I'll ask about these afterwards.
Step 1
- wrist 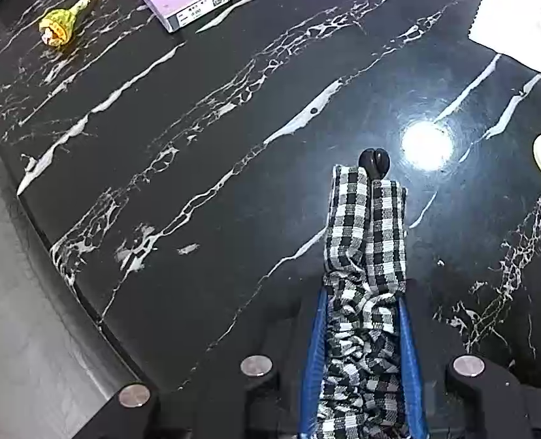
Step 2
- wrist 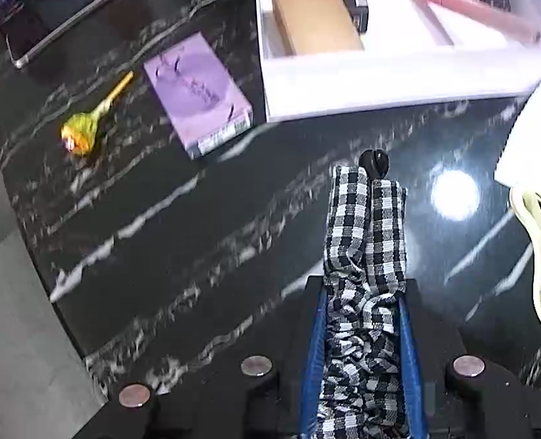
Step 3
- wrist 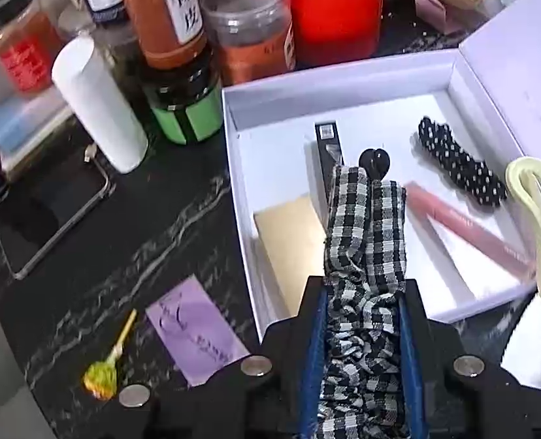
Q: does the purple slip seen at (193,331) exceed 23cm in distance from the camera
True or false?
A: True.
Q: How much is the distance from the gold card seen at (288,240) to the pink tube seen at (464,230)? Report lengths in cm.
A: About 12cm.
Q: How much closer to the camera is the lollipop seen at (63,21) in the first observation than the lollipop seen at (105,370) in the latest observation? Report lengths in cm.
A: 5cm.
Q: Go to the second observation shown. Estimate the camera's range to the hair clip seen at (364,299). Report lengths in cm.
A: About 11cm.
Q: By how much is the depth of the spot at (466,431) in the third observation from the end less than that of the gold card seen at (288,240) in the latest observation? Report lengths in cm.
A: 21cm.
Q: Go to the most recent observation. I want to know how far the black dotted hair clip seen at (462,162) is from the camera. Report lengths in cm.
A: About 30cm.
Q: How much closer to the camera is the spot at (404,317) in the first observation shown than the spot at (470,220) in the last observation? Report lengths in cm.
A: 16cm.
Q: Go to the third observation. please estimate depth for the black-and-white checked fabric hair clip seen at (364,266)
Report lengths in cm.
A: About 11cm.
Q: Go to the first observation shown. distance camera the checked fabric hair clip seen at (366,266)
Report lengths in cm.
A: About 11cm.
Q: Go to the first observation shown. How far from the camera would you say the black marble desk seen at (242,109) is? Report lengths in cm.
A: About 22cm.
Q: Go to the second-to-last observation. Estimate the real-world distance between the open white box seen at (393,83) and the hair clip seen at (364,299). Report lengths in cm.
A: About 17cm.
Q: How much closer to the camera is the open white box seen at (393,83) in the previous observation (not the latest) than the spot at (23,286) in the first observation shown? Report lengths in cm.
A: 26cm.
